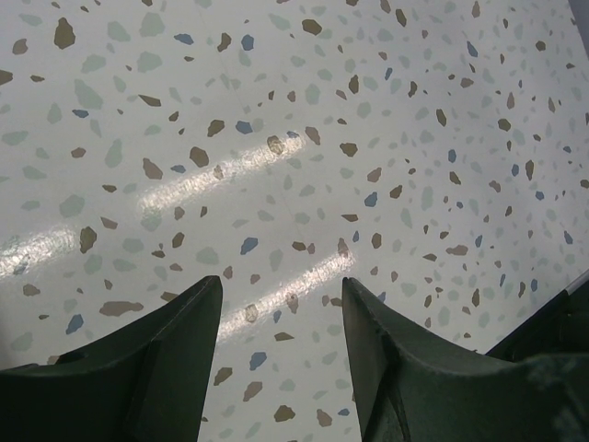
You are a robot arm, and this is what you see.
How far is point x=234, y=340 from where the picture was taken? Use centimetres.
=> That's 31.3 cm.
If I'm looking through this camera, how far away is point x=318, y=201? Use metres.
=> Looks like 0.348 m.
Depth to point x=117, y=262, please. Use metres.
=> 0.285 m or so.
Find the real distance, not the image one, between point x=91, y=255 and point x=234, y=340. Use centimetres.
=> The distance is about 13.5 cm.
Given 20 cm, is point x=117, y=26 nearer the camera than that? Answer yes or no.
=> no
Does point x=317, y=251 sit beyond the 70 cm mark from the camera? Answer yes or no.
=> no
